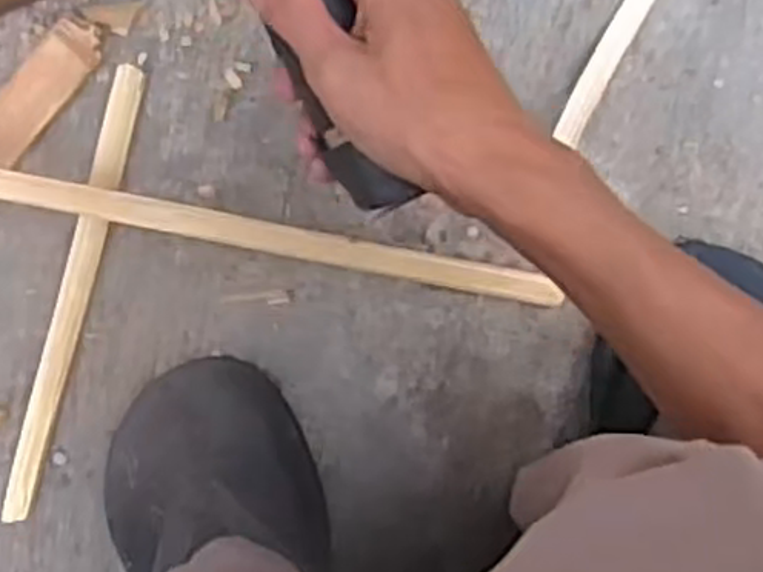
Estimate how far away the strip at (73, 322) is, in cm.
55.4
